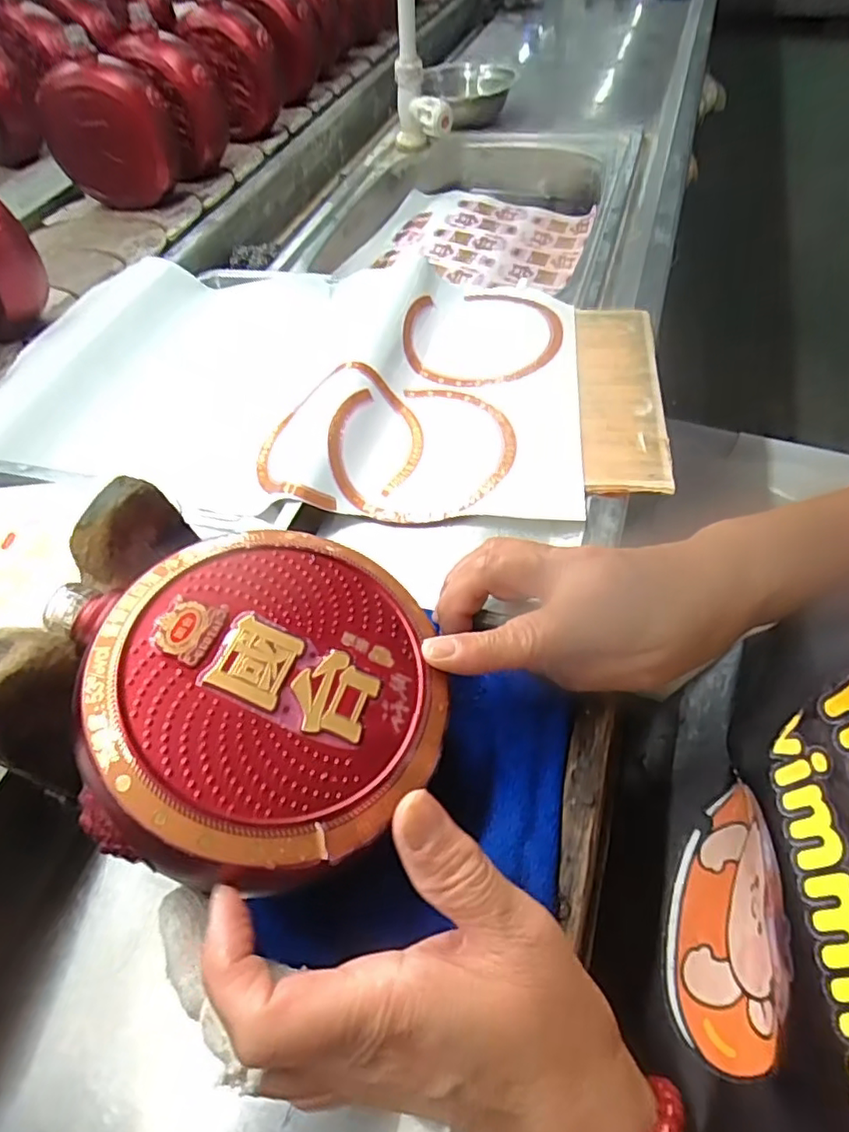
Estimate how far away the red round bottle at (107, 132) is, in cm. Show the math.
Edges: (110, 57), (110, 208)
True size ≈ 17.2 cm
Size in pixels = 208 - 57 = 151 px
Focal length ≈ 620 px
Distance from the camera = focal length * true size / size in pixels = 620 * 17.2 / 151 = 70.6 cm
